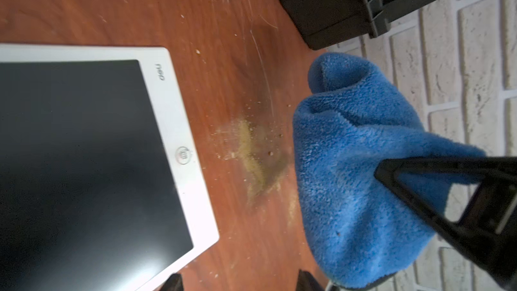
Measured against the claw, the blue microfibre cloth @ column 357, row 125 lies right.
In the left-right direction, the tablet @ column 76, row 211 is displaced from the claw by 0.094 metres left.
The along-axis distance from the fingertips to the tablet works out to 0.035 metres.
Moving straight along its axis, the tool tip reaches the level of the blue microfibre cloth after 0.100 metres.
